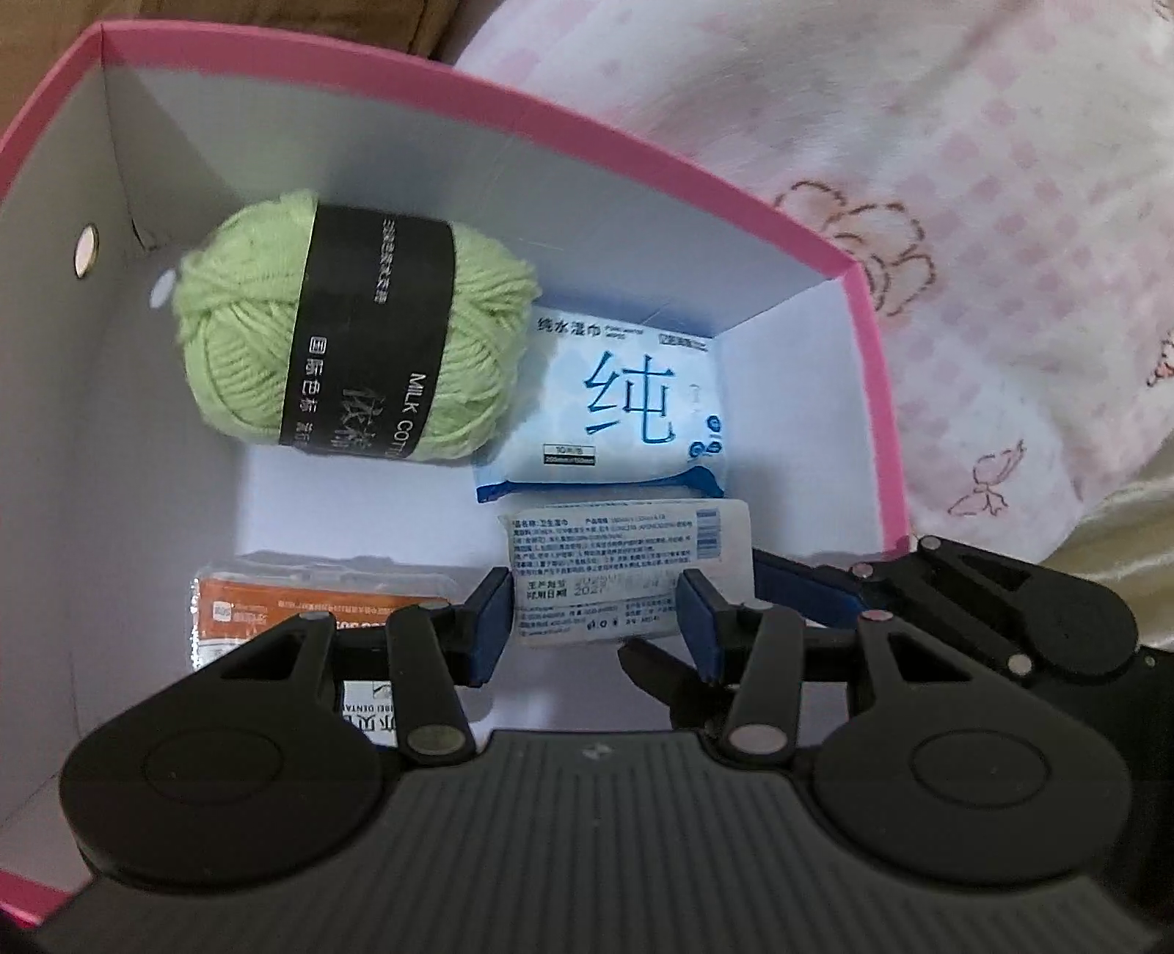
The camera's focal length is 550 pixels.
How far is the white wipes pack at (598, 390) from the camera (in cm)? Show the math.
Actual size ≈ 6.9 cm
Opposite edges: (597, 319), (601, 484)
Apparent size = √((601 - 597)² + (484 - 319)²) = 165 px
Distance = focal length × actual size / apparent size = 550 × 6.9 / 165 = 23.0 cm
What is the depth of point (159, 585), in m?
0.135
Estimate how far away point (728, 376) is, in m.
0.257
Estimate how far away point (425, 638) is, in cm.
8.6
